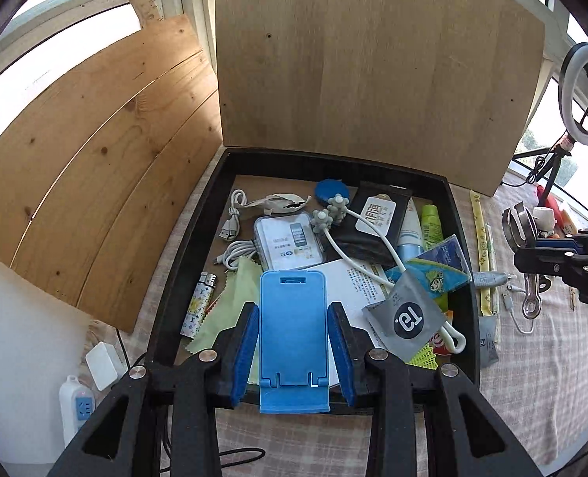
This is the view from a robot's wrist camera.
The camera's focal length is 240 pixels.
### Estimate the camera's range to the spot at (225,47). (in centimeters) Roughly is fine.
Around 28 centimeters

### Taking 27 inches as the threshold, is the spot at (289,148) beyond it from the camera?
No

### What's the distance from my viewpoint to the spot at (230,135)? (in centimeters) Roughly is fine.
Around 40 centimeters

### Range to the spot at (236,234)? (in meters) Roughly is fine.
Around 0.30 meters

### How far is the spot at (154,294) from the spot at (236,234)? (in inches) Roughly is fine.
Around 5 inches

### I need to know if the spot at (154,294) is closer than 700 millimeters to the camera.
Yes

